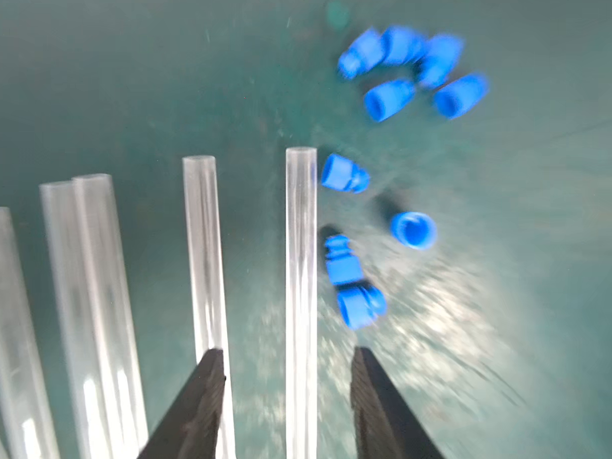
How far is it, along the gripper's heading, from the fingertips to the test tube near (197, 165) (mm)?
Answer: 94
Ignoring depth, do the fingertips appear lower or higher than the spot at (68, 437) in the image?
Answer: Higher.
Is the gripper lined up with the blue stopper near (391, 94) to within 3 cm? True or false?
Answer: False.
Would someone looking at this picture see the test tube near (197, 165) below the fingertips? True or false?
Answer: False.
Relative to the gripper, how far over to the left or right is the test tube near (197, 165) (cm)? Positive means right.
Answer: -4.6
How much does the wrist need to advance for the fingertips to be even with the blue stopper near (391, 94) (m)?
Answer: 0.100
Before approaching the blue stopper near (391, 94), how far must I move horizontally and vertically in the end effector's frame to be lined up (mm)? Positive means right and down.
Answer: 49, -51
